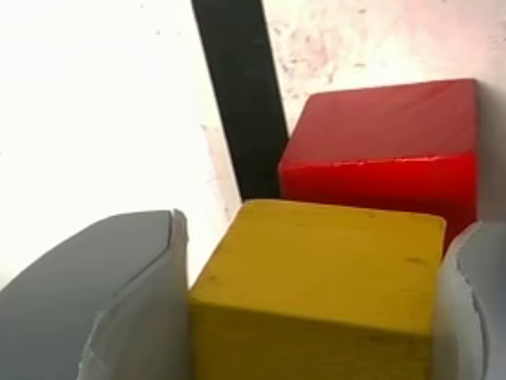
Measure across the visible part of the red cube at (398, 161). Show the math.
Real size ≈ 4.0 cm
Endpoints: (282, 161), (475, 161)
Size in the image = 475 − 282 = 193 px
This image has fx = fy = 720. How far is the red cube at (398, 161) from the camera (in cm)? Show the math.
Depth = focal length × real size / size in the image = 720 × 4.0 / 193 = 14.9 cm
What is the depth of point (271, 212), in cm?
13.6
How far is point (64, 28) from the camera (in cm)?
19.5
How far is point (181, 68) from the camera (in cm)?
19.1
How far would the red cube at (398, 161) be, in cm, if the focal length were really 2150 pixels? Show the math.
Depth = focal length × real size / size in the image = 2150 × 4.0 / 193 = 44.6 cm
